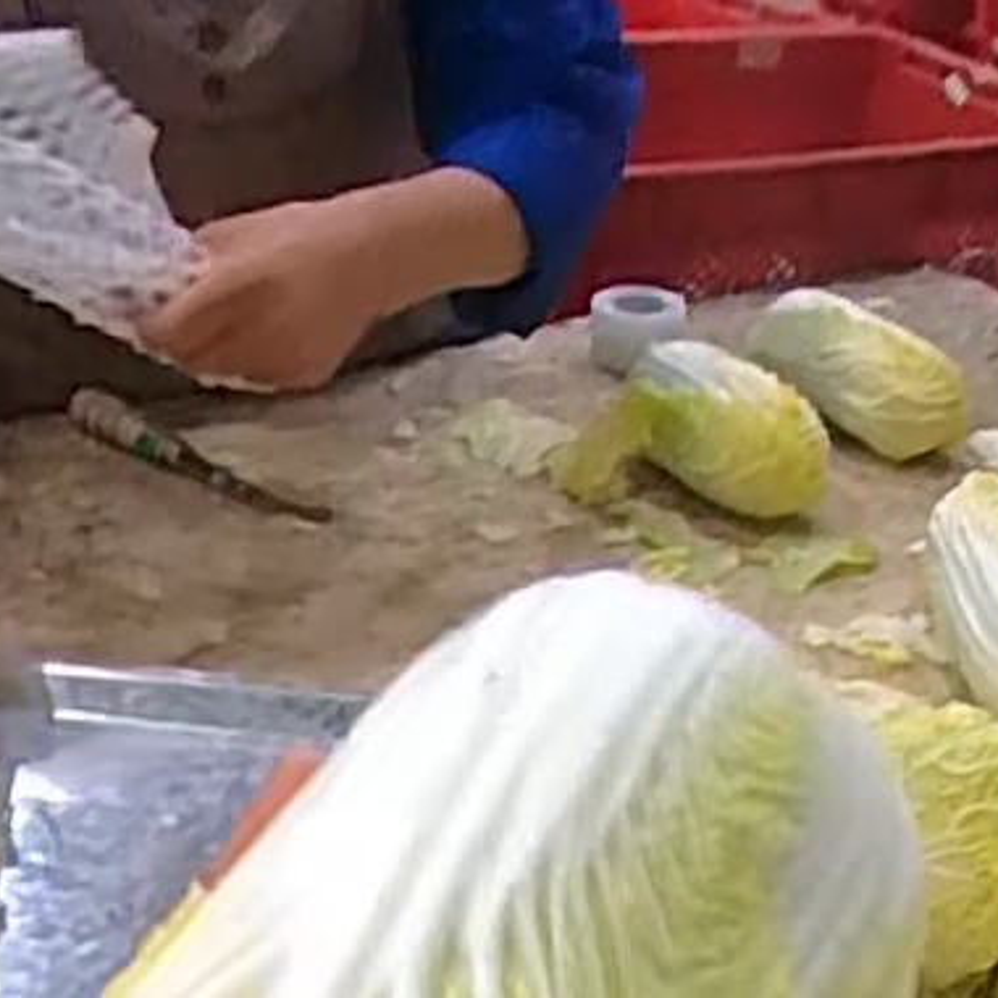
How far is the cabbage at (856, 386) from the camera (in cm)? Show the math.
Edges: (766, 305), (962, 435)
Physical span ~ 16.3 cm
Apparent span = sqrt((962 - 766)**2 + (435 - 305)**2) = 235 px
Focal length ~ 1690 px
Depth = focal length * physical span / apparent span = 1690 * 16.3 / 235 = 117.2 cm
